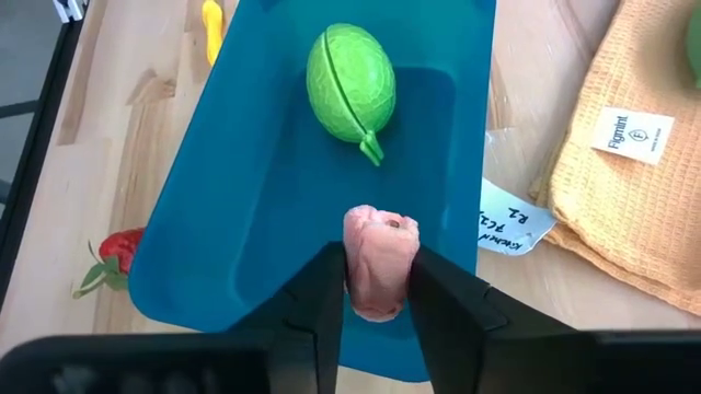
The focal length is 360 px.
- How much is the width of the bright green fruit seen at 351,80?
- 5.0 cm.
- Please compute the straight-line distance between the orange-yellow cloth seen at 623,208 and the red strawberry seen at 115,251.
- 25.4 cm.
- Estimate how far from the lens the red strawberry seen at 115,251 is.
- 18.2 cm.
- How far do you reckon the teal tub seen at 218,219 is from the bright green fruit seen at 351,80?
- 9.7 cm.
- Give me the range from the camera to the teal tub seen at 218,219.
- 18.0 cm.
